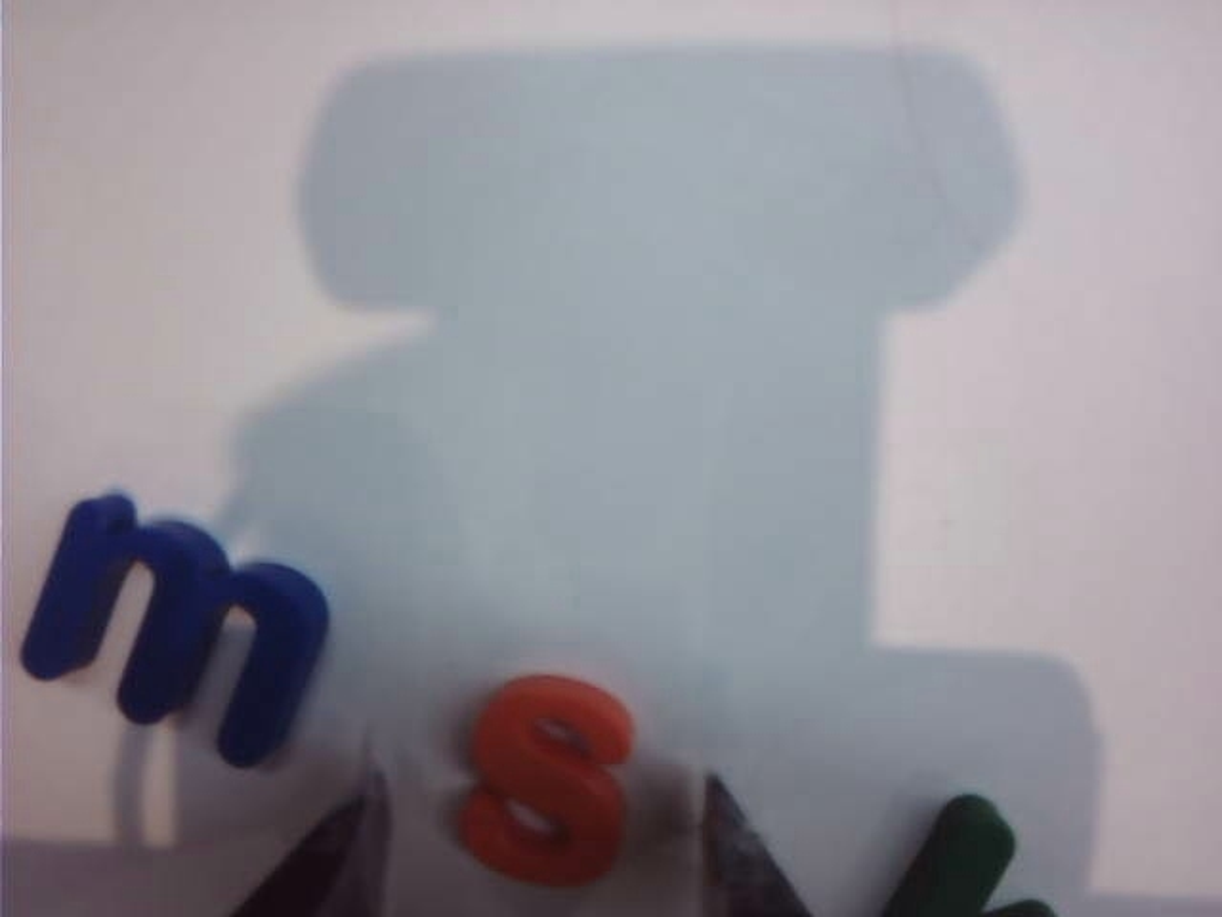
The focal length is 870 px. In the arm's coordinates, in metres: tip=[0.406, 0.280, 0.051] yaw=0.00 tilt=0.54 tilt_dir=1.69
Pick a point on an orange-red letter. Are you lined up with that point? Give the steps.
Orange-red letter: pixel (548, 726)
Spot straight below the gripper: (550, 773)
Offset right in the image ~ -0.001 m
Offset up in the image ~ 0.004 m
Image right, in the arm's axes = (cos(yaw), sin(yaw)) = (cos(0.00), sin(0.00)) = (1.000, 0.000)
Image up, in the arm's axes = (-sin(yaw), cos(yaw)) = (0.000, 1.000)
Move = offset right * image right + offset up * image up = -0.001 * (1.000, 0.000) + 0.004 * (0.000, 1.000) = (-0.001, 0.004) m
Goal = tip + move = (0.406, 0.280) + (-0.001, 0.004) = (0.405, 0.284) m
Distance to move = sqrt((-0.001)**2 + 0.004**2) = 0.004 m
Lined up (within 0.02 m)? 0.004 < 0.02, so yes
